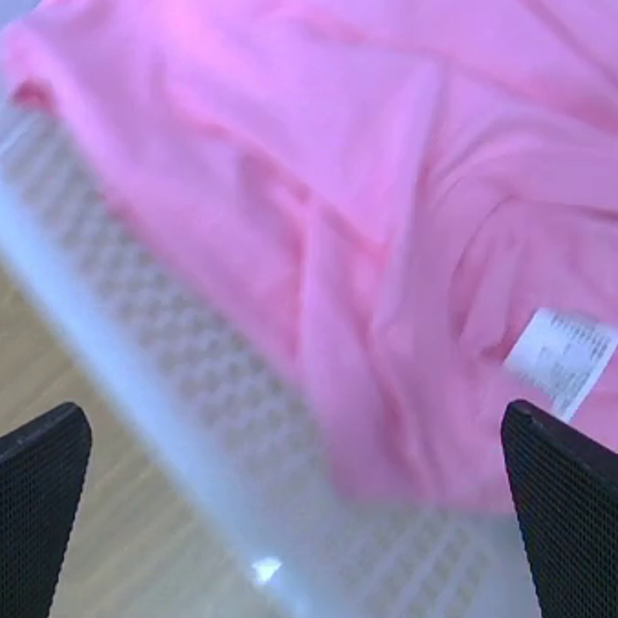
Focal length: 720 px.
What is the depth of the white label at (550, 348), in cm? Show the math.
Real size ≈ 2.9 cm
Edge pixels: (523, 331), (597, 379)
Size in the image = √((597 − 523)² + (379 − 331)²) = 88 px
Distance from the camera = focal length × real size / size in the image = 720 × 2.9 / 88 = 23.7 cm
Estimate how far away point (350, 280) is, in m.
0.252
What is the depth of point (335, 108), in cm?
26.0
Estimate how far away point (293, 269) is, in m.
0.256
